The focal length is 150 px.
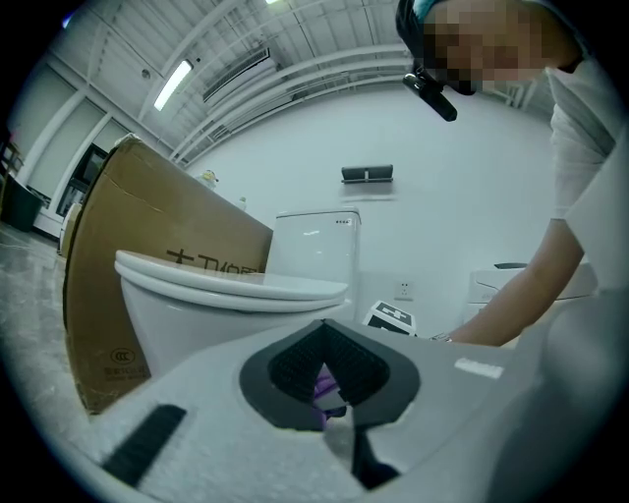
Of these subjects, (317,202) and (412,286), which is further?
(317,202)

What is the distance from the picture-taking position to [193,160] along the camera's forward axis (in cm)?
254.9

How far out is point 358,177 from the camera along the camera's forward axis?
0.820 metres

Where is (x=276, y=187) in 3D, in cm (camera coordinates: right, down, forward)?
(-34.0, -47.2, 110.2)

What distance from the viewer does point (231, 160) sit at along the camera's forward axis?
5.432 feet

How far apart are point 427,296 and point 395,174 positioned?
0.700 m

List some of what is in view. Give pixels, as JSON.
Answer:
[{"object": "big brown cardboard box", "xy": [93, 285]}]

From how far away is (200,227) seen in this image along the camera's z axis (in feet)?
1.191

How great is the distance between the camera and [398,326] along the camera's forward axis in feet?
0.506

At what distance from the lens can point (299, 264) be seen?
1.753ft

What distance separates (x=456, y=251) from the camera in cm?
56.1

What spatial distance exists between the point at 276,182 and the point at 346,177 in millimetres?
590

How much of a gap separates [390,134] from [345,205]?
73.3cm

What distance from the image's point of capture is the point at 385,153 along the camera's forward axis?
85.8cm

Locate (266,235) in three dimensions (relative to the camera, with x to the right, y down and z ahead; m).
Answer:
(-0.236, -0.051, 0.641)

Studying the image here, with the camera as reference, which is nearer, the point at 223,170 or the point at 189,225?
the point at 189,225

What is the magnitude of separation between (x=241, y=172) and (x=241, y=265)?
139.4cm

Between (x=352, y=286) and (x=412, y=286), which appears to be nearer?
(x=352, y=286)
